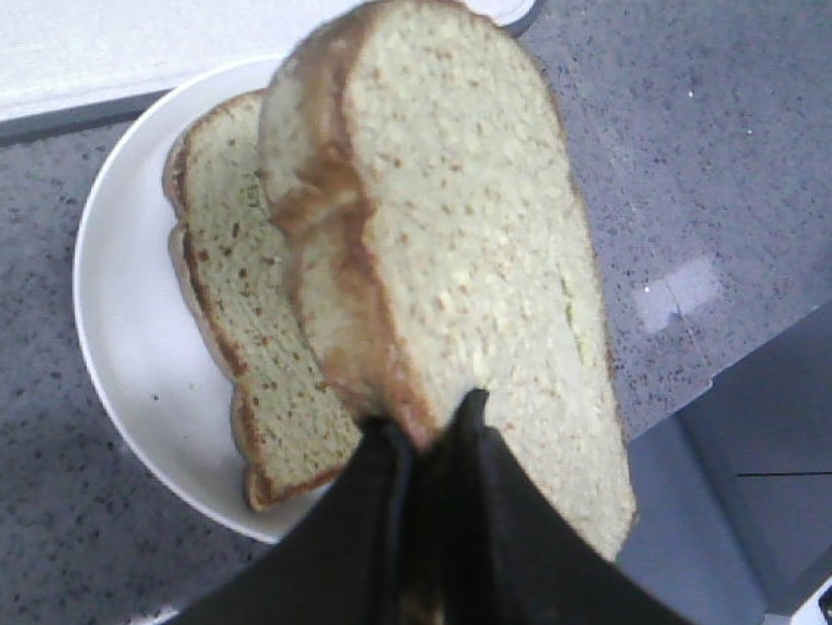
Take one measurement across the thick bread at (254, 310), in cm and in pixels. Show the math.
Real span ≈ 12.6 cm
Edges: (199, 119), (306, 488)
Span in pixels = √((306 - 199)² + (488 - 119)²) = 384 px
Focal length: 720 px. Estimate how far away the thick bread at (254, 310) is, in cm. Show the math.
Depth = focal length × real span / span in pixels = 720 × 12.6 / 384 = 23.6 cm
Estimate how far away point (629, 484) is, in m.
0.18
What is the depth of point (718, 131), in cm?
40.0
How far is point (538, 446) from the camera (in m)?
0.15
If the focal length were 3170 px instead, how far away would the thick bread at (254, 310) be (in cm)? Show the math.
Depth = focal length × real span / span in pixels = 3170 × 12.6 / 384 = 104.0 cm
